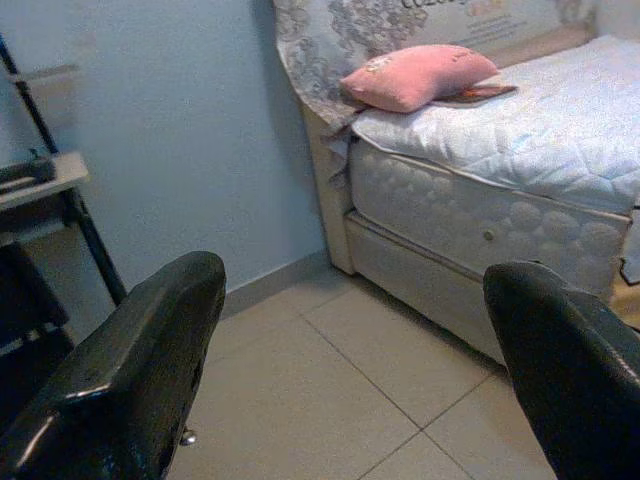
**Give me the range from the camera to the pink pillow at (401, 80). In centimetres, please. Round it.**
101 centimetres.

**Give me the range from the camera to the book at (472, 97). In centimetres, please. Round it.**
103 centimetres.

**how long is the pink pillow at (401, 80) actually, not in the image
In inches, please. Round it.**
13 inches.

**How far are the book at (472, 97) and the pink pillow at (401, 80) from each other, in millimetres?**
188 millimetres.

